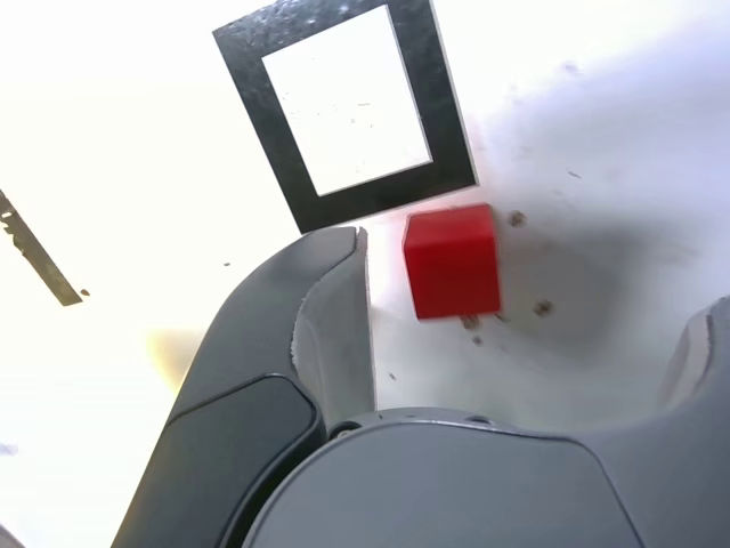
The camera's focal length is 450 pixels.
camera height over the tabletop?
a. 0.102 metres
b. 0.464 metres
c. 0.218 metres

c

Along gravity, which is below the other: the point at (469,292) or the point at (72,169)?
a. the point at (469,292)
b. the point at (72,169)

b

